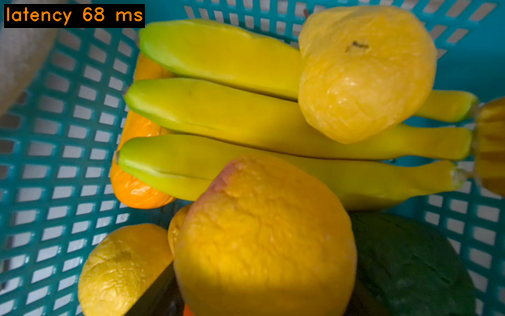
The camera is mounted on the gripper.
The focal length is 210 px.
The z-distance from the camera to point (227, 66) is 10.8 cm.
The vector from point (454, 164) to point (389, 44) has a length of 6.1 cm.
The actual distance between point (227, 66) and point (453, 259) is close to 13.3 cm.
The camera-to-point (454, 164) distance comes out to 9.0 cm.
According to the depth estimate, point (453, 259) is 9.0 cm from the camera.
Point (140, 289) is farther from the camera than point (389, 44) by 4.8 cm.
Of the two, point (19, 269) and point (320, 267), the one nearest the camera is point (320, 267).
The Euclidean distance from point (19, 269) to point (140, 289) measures 5.8 cm.
